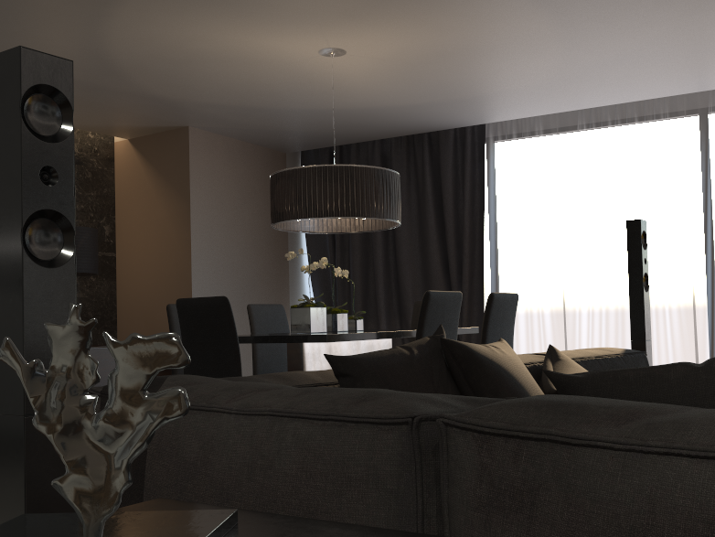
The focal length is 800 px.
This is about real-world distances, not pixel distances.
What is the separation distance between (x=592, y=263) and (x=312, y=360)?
3.23 m

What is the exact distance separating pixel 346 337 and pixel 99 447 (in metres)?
3.21

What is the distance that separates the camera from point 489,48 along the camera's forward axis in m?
5.00

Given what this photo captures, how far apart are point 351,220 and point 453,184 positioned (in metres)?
2.74

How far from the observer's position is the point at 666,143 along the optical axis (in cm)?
654

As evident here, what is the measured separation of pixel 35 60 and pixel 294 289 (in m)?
6.72

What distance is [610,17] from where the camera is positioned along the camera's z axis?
4.50 m

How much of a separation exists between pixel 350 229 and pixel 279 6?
1.49m

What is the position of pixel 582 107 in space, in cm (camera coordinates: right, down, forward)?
(183, -131, 642)

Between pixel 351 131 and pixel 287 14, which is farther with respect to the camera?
pixel 351 131

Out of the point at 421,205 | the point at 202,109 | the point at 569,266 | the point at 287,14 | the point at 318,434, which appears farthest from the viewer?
the point at 421,205

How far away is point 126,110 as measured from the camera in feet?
21.0

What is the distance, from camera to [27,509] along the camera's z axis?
4.20ft

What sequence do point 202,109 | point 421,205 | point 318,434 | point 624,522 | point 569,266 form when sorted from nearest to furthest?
point 624,522 → point 318,434 → point 202,109 → point 569,266 → point 421,205

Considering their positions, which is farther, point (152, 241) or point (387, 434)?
point (152, 241)

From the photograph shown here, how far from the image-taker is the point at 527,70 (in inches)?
215

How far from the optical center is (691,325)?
6.39 metres

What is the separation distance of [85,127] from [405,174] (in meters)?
2.81

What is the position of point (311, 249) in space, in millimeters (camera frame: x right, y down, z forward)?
(-459, -193, 8204)

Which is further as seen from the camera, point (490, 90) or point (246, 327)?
point (246, 327)

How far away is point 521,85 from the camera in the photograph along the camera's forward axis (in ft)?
19.0

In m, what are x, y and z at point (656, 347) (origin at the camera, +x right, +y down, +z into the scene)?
(2.49, 0.65, 6.52)

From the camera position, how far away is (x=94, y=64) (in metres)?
5.30
